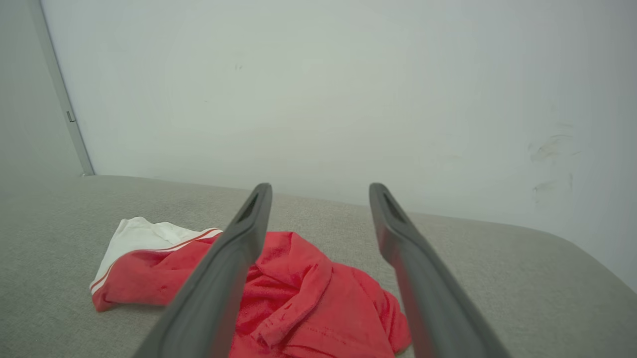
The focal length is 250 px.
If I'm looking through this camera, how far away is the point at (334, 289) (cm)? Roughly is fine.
Roughly 21 centimeters
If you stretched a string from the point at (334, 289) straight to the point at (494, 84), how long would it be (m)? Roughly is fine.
Roughly 0.54 meters
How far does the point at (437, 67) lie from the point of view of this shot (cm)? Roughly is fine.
Roughly 51 centimeters
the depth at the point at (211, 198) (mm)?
Roughly 468 millimeters
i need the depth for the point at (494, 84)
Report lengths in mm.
Roughly 493 millimeters
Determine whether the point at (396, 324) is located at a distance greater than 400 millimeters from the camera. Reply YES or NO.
NO
